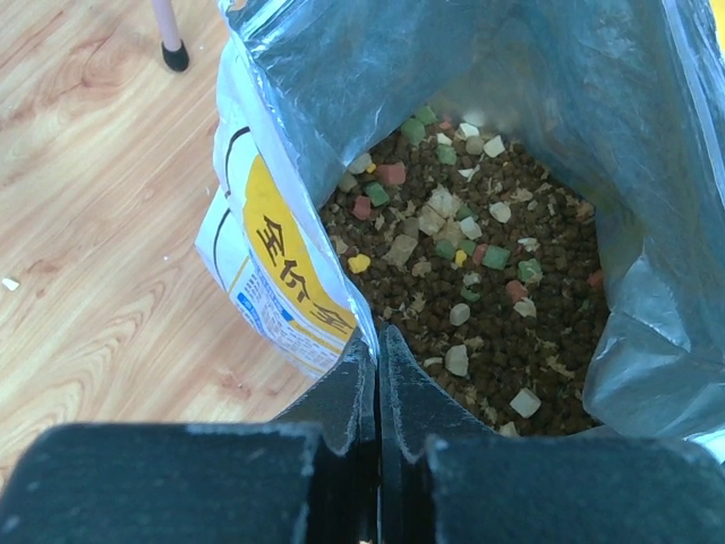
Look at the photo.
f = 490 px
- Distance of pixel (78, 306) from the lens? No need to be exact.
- 40 centimetres
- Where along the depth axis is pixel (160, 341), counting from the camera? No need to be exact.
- 40 centimetres
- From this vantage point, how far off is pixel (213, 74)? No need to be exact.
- 42 centimetres
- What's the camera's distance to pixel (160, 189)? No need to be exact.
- 41 centimetres
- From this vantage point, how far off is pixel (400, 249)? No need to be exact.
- 30 centimetres
